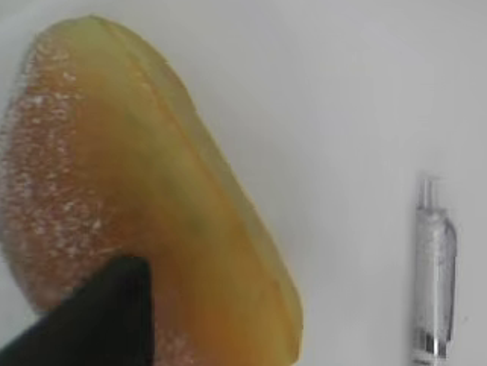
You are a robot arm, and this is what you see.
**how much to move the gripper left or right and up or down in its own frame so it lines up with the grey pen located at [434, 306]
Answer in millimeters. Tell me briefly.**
Go 34mm to the right and 85mm down.

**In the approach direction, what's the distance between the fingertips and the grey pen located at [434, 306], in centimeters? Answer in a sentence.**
The forward offset of the grey pen located at [434, 306] from the gripper's fingertips along the gripper's axis is 11.9cm.

